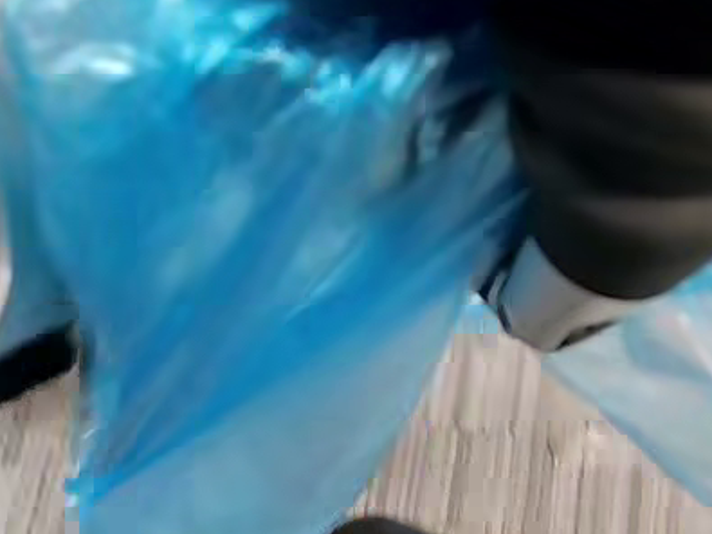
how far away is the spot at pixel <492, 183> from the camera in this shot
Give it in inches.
3.1 inches

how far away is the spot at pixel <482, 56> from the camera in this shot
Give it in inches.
2.8 inches

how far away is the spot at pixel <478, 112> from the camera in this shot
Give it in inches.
2.9 inches

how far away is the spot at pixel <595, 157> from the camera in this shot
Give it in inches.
2.2 inches

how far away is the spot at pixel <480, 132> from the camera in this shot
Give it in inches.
3.0 inches

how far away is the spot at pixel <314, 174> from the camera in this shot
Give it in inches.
3.0 inches

